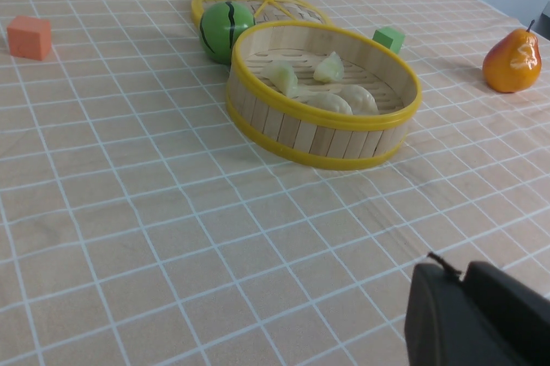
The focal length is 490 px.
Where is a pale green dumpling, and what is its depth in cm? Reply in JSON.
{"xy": [329, 72], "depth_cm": 60.0}
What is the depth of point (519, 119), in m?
0.717
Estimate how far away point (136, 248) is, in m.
0.394
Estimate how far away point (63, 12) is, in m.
0.671
